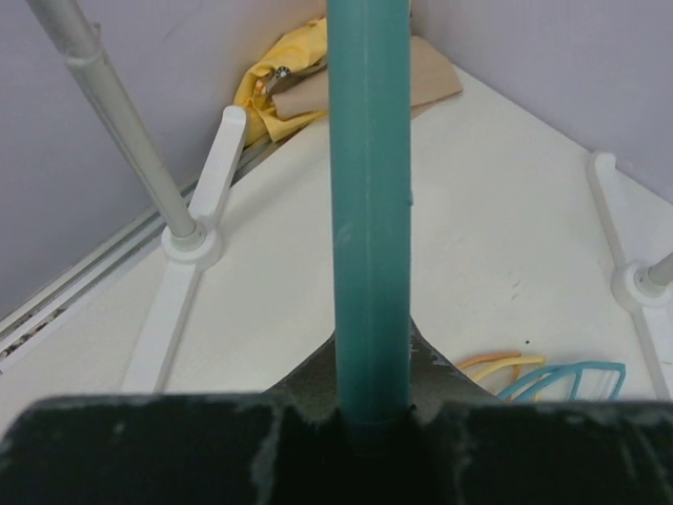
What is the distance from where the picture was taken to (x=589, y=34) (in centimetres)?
48.9

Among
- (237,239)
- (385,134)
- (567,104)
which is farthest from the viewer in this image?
(567,104)

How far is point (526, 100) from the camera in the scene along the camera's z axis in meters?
0.60

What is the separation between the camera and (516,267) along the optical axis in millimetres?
505

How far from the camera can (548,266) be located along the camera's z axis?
1.662ft

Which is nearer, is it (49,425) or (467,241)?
(49,425)

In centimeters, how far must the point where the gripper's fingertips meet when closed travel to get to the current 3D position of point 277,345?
33.2

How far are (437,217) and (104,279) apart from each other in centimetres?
37.9

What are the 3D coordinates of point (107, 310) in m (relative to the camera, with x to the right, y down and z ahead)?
(-0.225, 0.058, 0.476)

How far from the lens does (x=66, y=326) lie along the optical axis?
47.0 centimetres

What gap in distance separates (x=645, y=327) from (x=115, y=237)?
608 mm

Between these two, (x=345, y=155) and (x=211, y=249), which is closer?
(x=345, y=155)

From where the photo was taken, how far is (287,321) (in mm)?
475

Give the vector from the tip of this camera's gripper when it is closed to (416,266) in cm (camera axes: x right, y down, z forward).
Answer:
(7.7, -0.3, 35.6)

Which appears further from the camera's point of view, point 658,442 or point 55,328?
point 55,328

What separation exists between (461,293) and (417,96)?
273mm

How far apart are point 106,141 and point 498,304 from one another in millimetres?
441

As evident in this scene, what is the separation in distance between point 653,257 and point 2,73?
665mm

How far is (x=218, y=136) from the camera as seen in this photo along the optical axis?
552mm

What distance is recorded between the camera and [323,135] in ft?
1.91

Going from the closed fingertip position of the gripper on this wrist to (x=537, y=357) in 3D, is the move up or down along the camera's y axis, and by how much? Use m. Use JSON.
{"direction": "down", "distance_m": 0.089}

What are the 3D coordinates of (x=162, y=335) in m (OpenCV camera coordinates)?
(-0.163, 0.078, 0.449)

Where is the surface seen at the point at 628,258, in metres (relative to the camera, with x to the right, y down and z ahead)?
(0.338, 0.007, 0.493)

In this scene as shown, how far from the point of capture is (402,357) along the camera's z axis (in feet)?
0.23

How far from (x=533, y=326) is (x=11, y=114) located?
51.9cm

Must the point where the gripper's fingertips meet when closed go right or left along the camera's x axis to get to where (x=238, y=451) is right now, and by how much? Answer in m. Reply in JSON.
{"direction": "left", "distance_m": 0.021}

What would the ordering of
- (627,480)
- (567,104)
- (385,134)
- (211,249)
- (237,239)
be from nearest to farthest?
(627,480) → (385,134) → (211,249) → (237,239) → (567,104)
